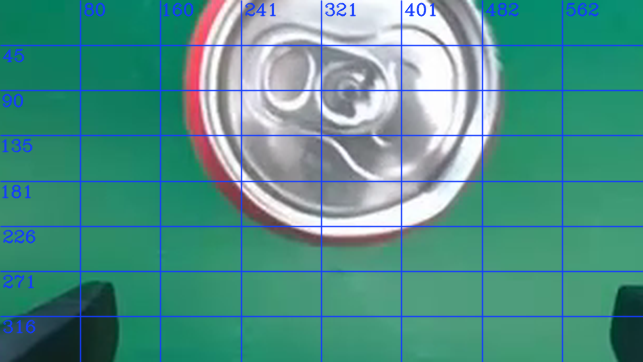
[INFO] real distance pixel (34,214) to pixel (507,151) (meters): 0.18
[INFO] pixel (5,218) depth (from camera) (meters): 0.26
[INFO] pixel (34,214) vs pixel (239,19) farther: pixel (34,214)
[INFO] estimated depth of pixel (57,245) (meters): 0.26
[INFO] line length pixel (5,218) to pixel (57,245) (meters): 0.02
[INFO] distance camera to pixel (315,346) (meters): 0.26
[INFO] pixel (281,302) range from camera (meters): 0.26
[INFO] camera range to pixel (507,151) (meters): 0.26
